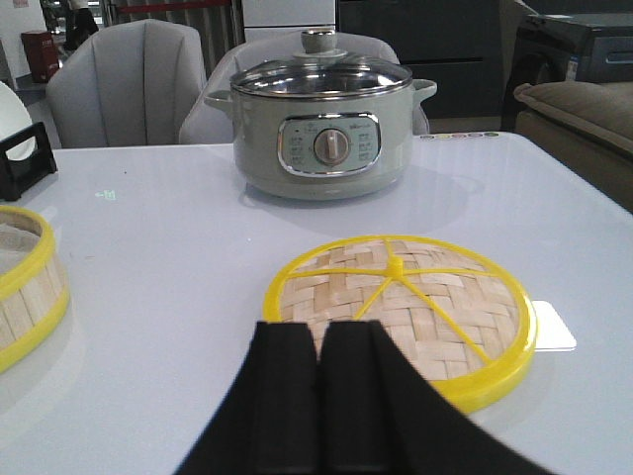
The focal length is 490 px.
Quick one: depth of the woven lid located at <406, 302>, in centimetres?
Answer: 36.9cm
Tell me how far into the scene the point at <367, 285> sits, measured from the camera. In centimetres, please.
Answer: 39.0cm
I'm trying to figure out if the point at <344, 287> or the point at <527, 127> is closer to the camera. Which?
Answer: the point at <344, 287>
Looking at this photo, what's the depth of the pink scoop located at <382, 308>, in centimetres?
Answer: not in view
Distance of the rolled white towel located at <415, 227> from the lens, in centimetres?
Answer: not in frame
